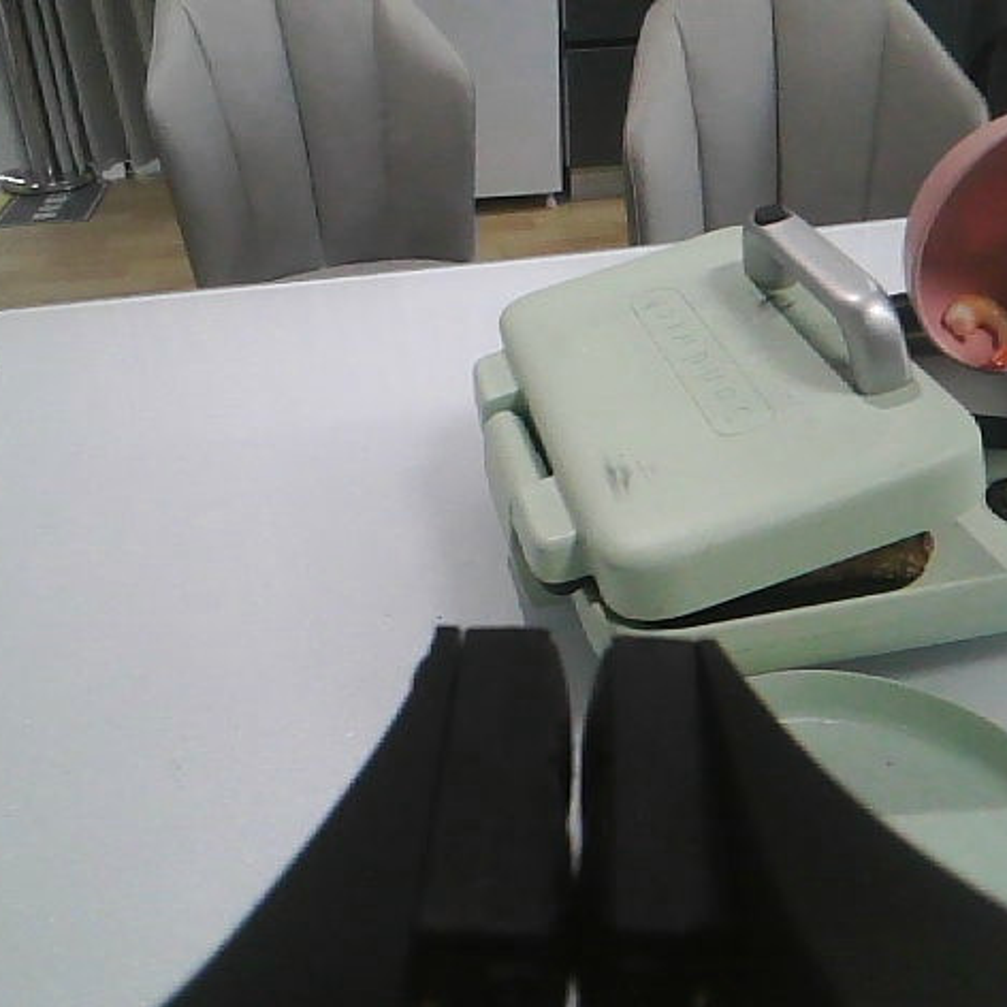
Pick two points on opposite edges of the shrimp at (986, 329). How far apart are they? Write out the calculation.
Physical size ≈ 2.6 cm
Edges: (969, 347), (1006, 309)
Size in the image = √((1006 − 969)² + (347 − 309)²) = 53 px
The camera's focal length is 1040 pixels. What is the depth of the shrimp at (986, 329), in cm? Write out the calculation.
Distance from the camera = focal length × physical size / size in the image = 1040 × 2.6 / 53 = 51.0 cm
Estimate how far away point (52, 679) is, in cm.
48.3
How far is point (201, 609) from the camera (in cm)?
52.3
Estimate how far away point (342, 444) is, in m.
0.660
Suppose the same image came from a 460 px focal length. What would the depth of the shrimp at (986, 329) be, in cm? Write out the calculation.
Distance from the camera = focal length × physical size / size in the image = 460 × 2.6 / 53 = 22.6 cm
